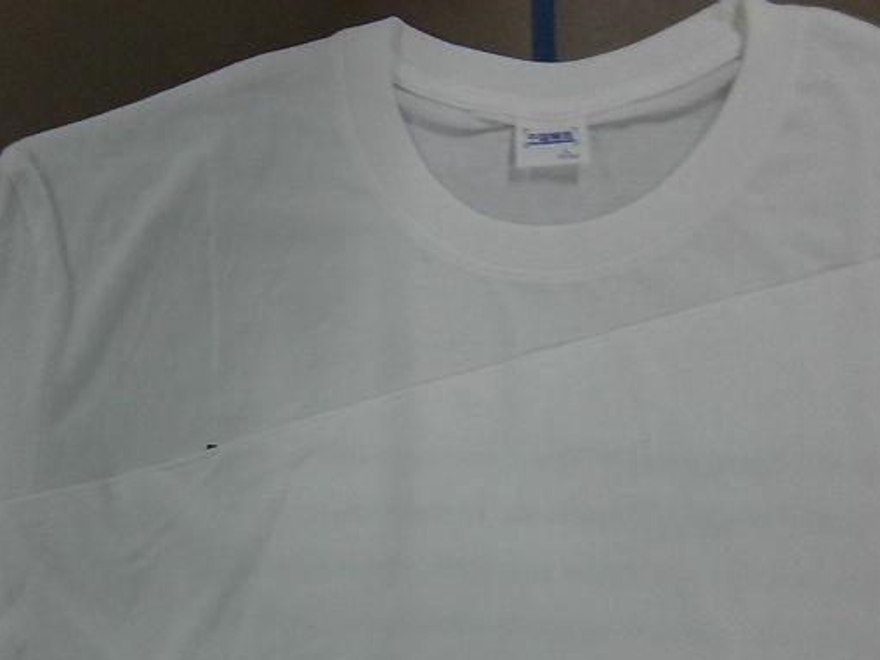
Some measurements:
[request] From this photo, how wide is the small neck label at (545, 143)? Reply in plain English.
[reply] To grasp the small neck label at (545, 143), the gripper must open about 0.8 in.
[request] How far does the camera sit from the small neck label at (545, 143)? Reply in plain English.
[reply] From where the picture was taken, the small neck label at (545, 143) is about 13.7 in away.
